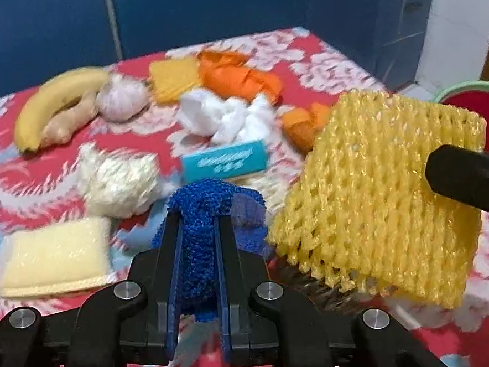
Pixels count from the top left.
Cropping away the lower part of the picture bit by bit, which of the yellow sponge at (55, 260) or the garlic bulb at (121, 106) is the last to remain? the garlic bulb
Which side of the banana at (55, 106) do I nudge, right or left, so it ends up farther from the middle of the image? right
If I add a logo on one half, which half keeps it off the garlic bulb at (121, 106), left or right? right
To make the centring error on the garlic bulb at (121, 106) worse, should the camera be rotated right or left? right
Raising the minimum range of a depth filter until one of the yellow sponge at (55, 260) or the garlic bulb at (121, 106) is dropped, which goes first? the yellow sponge
